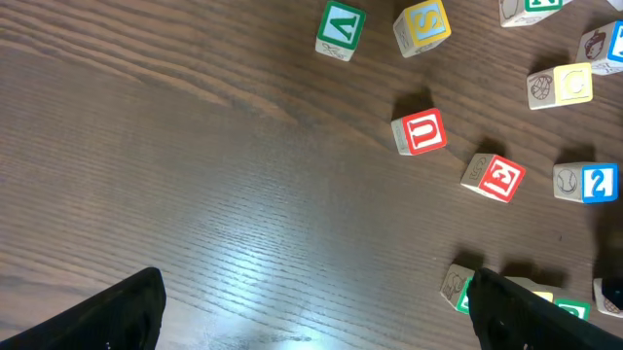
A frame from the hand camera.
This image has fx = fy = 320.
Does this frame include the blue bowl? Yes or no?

No.

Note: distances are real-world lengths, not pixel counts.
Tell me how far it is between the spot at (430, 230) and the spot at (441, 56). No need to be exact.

~150 millimeters.

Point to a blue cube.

(589, 182)

